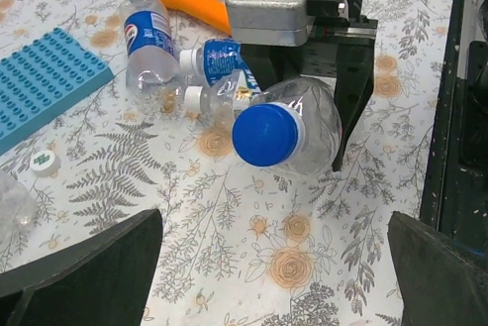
1. The blue cap at (265, 130) is the destination. Which way should the blue-and-white bottle label at (146, 27) be pushed: left or right?
A. right
B. left
A
2. Find the blue-and-white bottle label at (146, 27) in the image. Is the labelled bottle at (2, 204) to the right or left of it?
A. right
B. left
B
3. In the frame, which way do you look from the blue cap at (265, 130) to find the labelled bottle at (2, 204): down or up?
A. down
B. up
A
4. Down or up in the picture: which way must the labelled bottle at (2, 204) go to end up at the blue-and-white bottle label at (146, 27)?
A. up
B. down
A
5. To reach where the blue cap at (265, 130) sits, must the labelled bottle at (2, 204) move closer to the camera or farther from the camera?
A. closer
B. farther
A
